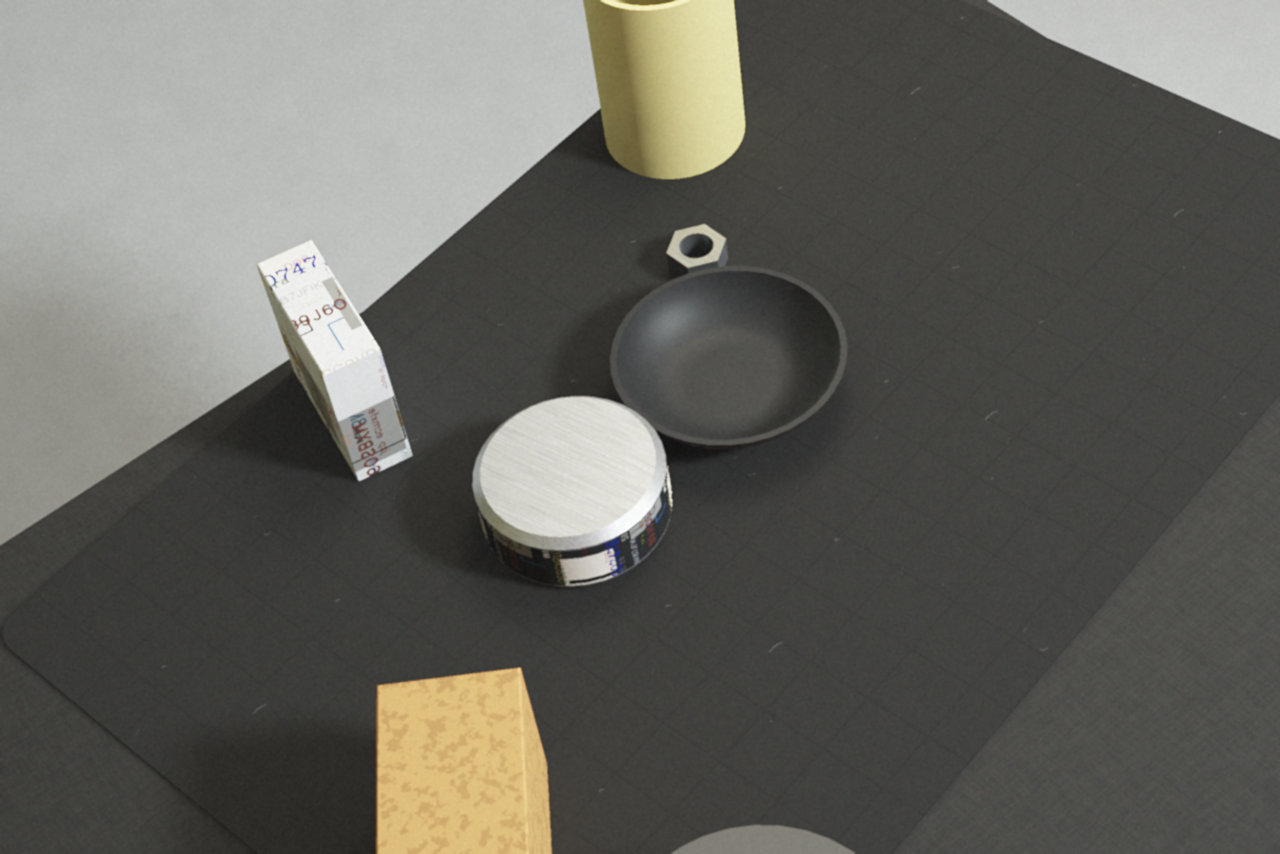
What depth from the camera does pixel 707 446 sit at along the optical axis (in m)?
0.945

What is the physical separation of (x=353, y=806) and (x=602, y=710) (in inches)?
4.29

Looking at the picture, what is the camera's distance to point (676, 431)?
3.171 feet

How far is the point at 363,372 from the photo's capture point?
3.069 ft

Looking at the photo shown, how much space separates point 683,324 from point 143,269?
1.222m

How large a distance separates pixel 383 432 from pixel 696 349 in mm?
152

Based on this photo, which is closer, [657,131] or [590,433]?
[590,433]

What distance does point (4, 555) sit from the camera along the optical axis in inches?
38.55

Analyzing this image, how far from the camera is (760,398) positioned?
38.70 inches

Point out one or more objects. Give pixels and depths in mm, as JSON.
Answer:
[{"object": "box", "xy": [335, 360], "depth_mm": 929}, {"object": "nut", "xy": [693, 245], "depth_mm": 1047}]

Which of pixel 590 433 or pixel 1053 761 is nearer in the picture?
pixel 1053 761

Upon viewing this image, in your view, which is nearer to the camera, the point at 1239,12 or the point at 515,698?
the point at 515,698

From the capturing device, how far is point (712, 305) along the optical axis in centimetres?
101.2

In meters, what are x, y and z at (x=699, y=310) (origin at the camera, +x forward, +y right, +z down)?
(1.012, 0.028, -0.055)

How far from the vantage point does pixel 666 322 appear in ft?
3.304

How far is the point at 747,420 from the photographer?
3.200 ft

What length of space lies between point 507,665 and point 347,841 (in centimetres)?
10.1

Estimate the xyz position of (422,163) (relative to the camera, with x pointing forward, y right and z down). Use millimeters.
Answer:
(2169, -220, -267)
